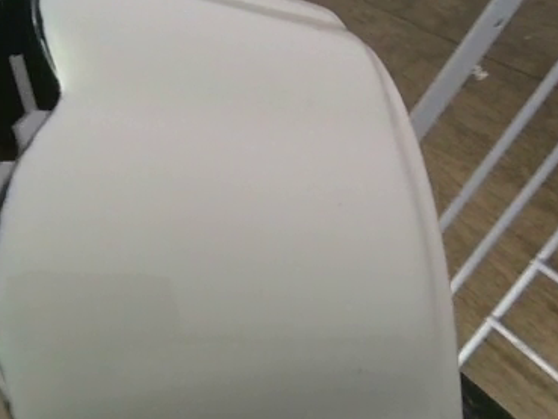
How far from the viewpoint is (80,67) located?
0.064 meters

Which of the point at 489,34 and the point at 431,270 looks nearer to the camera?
the point at 431,270

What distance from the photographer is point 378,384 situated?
6.4 cm

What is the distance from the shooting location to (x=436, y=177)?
31.0 centimetres

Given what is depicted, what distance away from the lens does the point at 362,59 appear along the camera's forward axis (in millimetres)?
84

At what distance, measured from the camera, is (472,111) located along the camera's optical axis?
30.7 centimetres

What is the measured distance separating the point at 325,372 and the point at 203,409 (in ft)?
0.043

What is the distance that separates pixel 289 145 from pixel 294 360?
2.4 cm

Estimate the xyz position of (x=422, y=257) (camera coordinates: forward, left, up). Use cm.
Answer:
(7.0, -1.7, -0.6)

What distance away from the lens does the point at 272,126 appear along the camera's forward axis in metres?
0.069

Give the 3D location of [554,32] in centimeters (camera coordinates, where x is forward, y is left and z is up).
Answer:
(29.0, -13.7, 8.8)

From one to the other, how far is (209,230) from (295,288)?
1.1 cm

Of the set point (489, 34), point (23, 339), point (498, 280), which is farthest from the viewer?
point (498, 280)

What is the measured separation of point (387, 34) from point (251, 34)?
0.307 m

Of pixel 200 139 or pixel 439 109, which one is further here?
pixel 439 109

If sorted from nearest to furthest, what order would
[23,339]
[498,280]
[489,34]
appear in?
[23,339] < [489,34] < [498,280]

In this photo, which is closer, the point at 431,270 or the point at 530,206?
the point at 431,270

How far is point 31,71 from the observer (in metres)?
0.204

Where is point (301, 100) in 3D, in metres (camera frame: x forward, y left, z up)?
(0.074, -0.003, 0.014)

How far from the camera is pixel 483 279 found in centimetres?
27.7

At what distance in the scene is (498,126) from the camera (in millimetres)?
295
